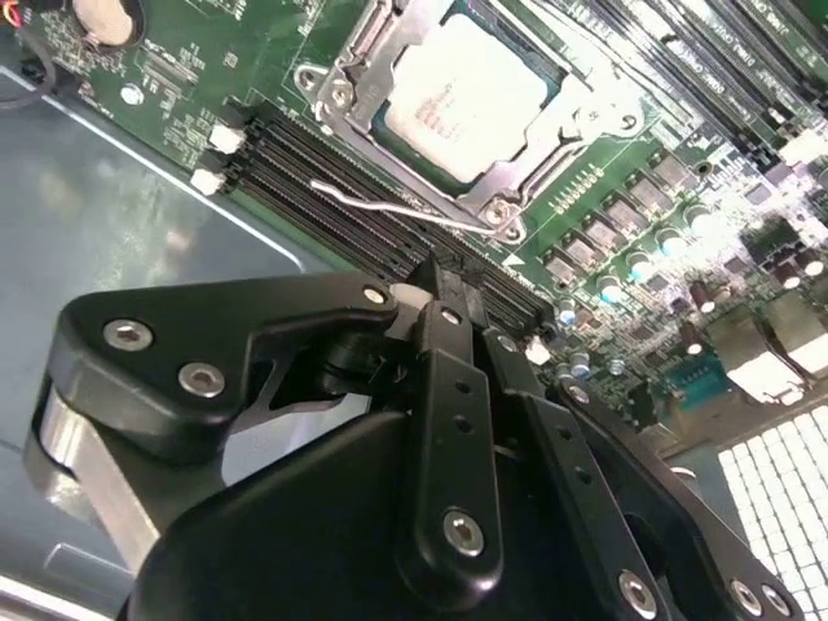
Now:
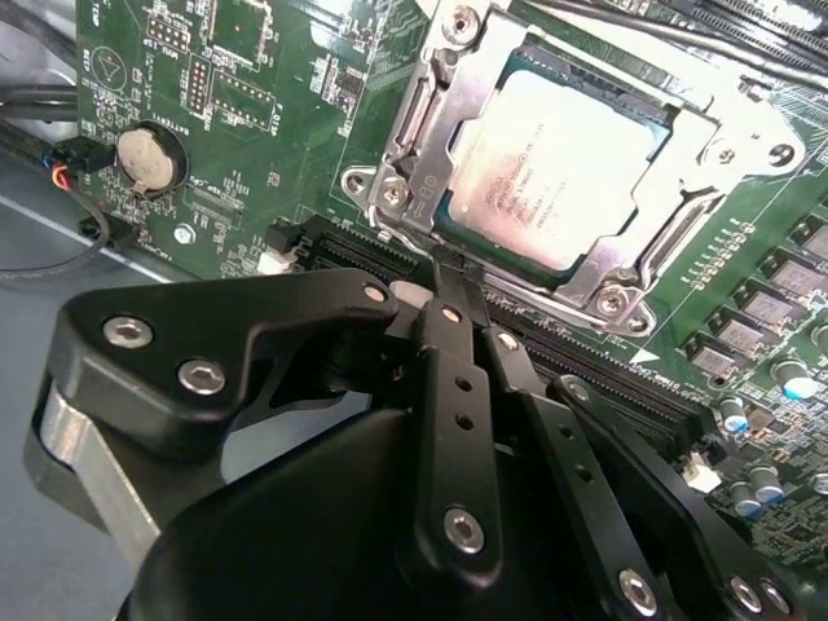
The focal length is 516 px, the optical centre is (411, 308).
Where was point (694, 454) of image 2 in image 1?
[535, 337]
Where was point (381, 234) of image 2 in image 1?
[323, 128]
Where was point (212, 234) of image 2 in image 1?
[161, 100]
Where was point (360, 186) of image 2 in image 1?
[310, 83]
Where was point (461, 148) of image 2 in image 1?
[403, 67]
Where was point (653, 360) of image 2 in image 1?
[520, 264]
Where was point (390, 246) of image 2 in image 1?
[328, 140]
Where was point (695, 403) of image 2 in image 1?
[543, 300]
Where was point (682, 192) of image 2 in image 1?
[560, 137]
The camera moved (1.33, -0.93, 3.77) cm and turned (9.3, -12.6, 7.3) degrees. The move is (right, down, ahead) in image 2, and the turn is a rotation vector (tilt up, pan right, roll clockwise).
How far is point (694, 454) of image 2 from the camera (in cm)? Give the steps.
Same point in image 1: (535, 337)
Lens distortion: small
Corrected for the turn = (535, 337) rotated by (-9.3, 12.6, -7.3) degrees = (677, 403)
Parallax in y = 403 − 454 = -51 px
Pixels from centre = 403 − 308 = 95 px
Depth = (focal length × move down − pixels from centre × move ahead) ÷ parallax = (516 × (-0.93) − 95 × 3.77) ÷ (-51) = (-479.88 − 358.15) ÷ (-51) = -838.03 ÷ (-51) = 16.4 cm
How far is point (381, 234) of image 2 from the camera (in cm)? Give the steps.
Same point in image 1: (323, 128)
Lens distortion: small
Corrected for the turn = (323, 128) rotated by (-9.3, 12.6, -7.3) degrees = (423, 225)
Parallax in x = 423 − 381 = 42 px
Pixels from centre = 423 − 411 = 12 px
Depth = (focal length × move right − pixels from centre × move ahead) ÷ parallax = (516 × 1.33 − 12 × 3.77) ÷ 42 = (686.28 − 45.24) ÷ 42 = 641.04 ÷ 42 = 15.3 cm
